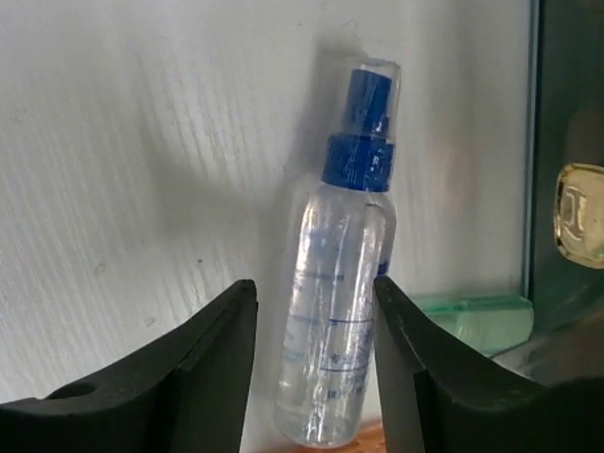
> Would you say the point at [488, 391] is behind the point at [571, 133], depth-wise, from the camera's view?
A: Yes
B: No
B
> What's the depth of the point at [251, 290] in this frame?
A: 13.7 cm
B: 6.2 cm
A
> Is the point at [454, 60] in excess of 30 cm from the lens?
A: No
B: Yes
A
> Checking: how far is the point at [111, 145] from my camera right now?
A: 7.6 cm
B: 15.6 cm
B
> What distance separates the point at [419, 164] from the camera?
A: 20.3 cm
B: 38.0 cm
A
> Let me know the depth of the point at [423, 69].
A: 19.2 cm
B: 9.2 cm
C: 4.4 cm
A
